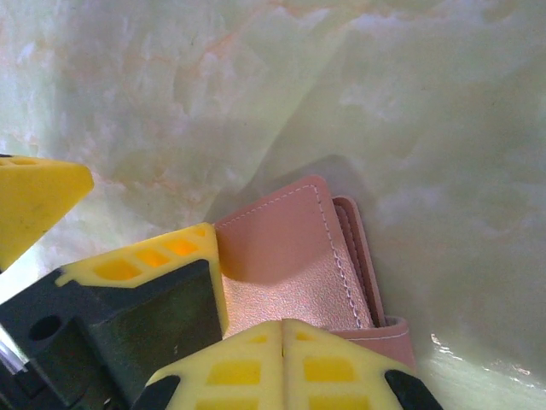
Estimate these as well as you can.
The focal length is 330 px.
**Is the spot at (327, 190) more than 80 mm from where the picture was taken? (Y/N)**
Y

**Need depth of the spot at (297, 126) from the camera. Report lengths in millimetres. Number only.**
117

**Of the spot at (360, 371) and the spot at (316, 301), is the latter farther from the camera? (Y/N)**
Y

